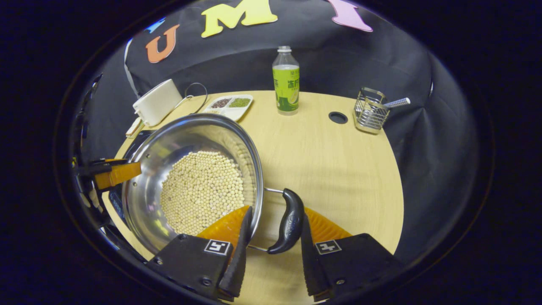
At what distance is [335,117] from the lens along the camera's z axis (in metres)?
0.339

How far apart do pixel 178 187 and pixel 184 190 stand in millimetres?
18

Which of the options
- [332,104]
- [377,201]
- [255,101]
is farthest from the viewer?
[255,101]

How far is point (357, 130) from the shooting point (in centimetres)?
30.2

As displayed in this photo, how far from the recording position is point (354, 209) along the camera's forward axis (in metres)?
0.190

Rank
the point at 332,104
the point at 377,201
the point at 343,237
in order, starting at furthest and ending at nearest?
the point at 332,104 > the point at 377,201 > the point at 343,237

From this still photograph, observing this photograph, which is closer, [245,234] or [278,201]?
[245,234]

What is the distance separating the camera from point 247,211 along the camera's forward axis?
0.125 meters

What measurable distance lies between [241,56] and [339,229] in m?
0.688

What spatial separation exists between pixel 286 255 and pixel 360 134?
0.344 meters

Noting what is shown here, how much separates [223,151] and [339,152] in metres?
0.235

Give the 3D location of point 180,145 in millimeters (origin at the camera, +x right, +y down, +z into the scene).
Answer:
(-184, -25, 226)

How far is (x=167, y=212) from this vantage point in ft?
0.591

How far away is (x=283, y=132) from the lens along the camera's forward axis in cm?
32.3

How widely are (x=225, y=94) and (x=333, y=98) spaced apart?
0.434 meters

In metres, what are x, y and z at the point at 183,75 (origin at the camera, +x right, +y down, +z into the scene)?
(-0.497, -0.513, 0.498)

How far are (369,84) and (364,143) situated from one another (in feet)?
1.325

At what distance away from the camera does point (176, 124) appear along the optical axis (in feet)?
0.659

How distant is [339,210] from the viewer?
19.4 cm

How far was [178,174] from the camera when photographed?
222mm

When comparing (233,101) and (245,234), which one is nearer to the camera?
(245,234)

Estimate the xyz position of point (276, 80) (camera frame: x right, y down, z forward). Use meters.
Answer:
(0.011, -0.208, 0.280)
